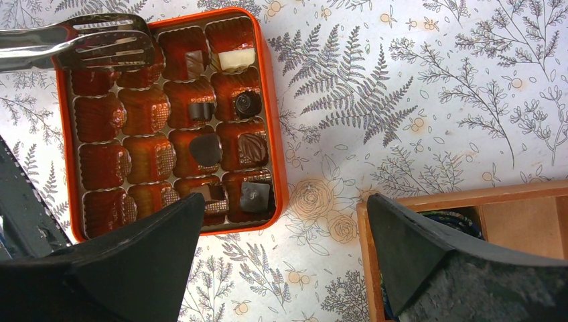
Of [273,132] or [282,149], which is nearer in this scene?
[273,132]

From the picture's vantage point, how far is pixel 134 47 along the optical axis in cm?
23.6

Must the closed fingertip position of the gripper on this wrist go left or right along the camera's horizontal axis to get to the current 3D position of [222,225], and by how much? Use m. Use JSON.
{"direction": "left", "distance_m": 0.053}

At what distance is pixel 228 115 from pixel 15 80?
260 millimetres

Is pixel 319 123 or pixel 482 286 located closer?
pixel 482 286

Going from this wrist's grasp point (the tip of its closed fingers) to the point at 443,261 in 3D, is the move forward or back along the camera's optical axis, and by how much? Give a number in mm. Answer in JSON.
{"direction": "back", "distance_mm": 72}

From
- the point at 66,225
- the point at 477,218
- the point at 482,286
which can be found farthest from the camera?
the point at 66,225

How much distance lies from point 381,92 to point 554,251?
20.8 cm

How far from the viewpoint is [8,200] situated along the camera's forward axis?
0.321 meters

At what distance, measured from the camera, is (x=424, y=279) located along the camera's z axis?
0.289ft

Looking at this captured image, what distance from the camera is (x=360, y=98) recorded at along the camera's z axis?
0.281 metres

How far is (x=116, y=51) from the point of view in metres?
0.234

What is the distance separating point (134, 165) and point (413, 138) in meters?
0.263

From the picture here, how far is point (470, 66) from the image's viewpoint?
271 mm

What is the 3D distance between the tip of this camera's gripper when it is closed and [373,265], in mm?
121

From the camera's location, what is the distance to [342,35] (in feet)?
0.934

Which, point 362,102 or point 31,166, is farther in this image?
point 31,166

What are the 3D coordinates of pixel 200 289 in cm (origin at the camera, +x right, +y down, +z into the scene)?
(-8.8, 12.7, 29.3)

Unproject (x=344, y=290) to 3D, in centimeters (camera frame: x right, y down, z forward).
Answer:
(5.5, 12.1, 27.7)

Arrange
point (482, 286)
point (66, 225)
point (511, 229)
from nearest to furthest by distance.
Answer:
point (482, 286), point (511, 229), point (66, 225)

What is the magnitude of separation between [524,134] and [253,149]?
0.251 metres

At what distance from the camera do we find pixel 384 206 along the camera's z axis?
0.124 m

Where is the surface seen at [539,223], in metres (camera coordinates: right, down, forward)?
(0.226, 0.053, 0.257)

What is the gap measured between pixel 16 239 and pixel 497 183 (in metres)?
0.501

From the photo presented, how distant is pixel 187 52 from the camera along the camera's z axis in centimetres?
27.7

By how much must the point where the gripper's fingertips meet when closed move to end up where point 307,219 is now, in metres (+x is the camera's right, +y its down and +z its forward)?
(0.021, 0.035, 0.134)

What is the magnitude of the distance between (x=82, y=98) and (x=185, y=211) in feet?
0.714
